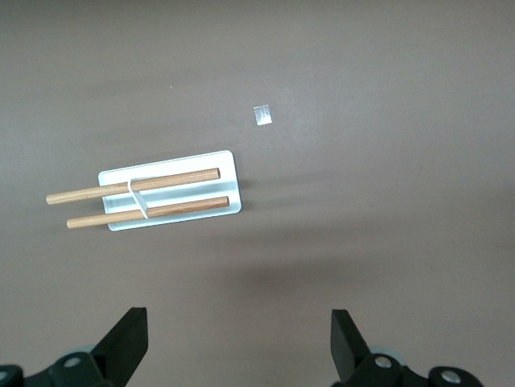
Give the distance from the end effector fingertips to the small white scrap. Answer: 40.1 cm.
